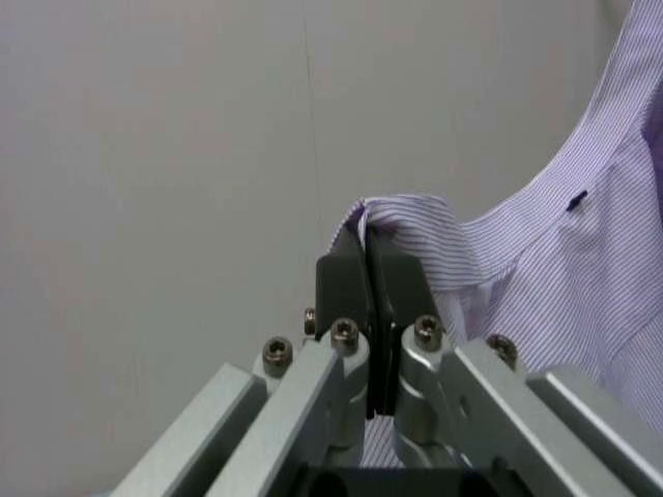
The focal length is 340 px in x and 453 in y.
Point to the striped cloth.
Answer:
[539,249]

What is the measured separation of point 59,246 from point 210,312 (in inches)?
10.13

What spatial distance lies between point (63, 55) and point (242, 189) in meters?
0.323

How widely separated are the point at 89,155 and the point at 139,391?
1.066 ft

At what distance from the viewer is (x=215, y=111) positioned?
609 millimetres

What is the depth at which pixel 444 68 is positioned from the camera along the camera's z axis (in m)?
0.691

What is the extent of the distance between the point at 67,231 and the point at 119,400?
242 mm

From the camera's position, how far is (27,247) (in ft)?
1.788

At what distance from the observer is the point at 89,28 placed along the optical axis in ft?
1.796

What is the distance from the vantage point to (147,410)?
2.049ft

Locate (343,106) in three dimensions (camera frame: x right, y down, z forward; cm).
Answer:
(2.9, -21.5, 66.5)

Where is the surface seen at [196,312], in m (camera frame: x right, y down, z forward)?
(-0.253, 0.088, 0.638)

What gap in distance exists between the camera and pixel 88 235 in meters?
0.562

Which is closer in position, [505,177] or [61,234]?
[61,234]

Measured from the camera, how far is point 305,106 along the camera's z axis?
64.5 centimetres

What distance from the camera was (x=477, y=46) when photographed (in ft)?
2.309
